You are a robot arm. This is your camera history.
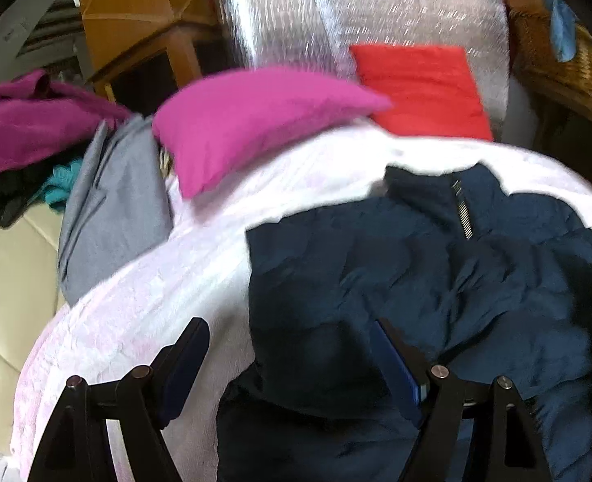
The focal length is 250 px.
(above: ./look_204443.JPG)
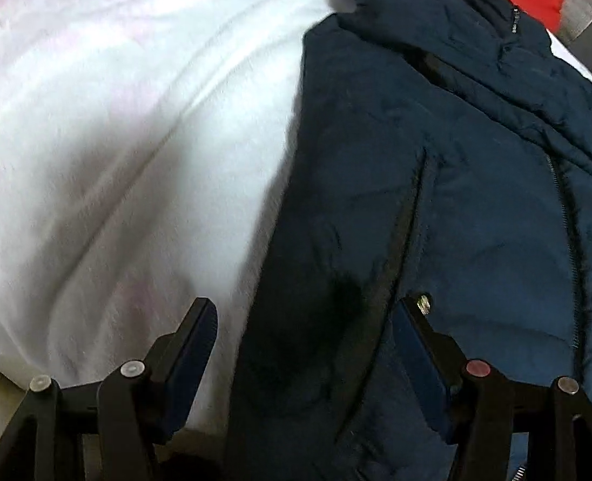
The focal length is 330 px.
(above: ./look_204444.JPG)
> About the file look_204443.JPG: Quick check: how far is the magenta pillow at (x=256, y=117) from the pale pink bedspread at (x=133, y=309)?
31.3 centimetres
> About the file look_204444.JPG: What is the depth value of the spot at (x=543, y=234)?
18.4 centimetres
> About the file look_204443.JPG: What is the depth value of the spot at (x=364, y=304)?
16.7 centimetres
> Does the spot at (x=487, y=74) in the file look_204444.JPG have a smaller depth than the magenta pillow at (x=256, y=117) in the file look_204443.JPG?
yep
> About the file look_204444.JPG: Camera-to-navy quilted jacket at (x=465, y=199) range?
17.2 centimetres
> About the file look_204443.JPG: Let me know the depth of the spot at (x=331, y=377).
13.9 centimetres
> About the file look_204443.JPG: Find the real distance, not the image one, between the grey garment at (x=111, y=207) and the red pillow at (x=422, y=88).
80.8 centimetres
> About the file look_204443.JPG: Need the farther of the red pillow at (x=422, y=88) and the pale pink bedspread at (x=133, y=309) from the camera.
the red pillow
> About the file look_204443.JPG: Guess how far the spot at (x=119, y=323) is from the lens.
25.6 centimetres
